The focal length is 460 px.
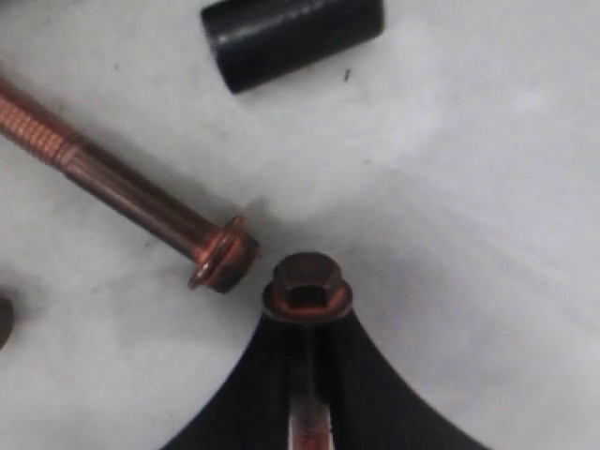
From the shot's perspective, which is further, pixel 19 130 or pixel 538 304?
pixel 538 304

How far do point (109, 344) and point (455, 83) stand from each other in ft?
0.39

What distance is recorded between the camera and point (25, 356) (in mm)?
131

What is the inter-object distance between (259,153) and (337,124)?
0.02 m

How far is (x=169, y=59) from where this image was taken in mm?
111

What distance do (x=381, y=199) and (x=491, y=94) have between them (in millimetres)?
40

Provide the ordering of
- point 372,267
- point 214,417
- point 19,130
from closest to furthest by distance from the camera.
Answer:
point 214,417
point 19,130
point 372,267

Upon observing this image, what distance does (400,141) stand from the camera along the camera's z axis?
12.5cm

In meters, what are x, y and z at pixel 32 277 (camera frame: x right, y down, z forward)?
(-0.072, 0.019, 0.124)

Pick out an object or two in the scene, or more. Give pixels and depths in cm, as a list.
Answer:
- black sleeve [292,32]: 9.5 cm
- bolt [307,288]: 9.6 cm

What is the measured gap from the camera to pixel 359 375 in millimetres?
84

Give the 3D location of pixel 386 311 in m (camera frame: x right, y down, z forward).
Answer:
(0.026, 0.032, 0.140)

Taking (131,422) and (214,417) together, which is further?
(131,422)

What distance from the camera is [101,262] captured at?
0.410ft

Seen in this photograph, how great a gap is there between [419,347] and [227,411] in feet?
0.28

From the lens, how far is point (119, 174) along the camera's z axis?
0.11 meters

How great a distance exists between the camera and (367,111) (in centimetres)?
12.1

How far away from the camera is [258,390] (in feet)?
0.27
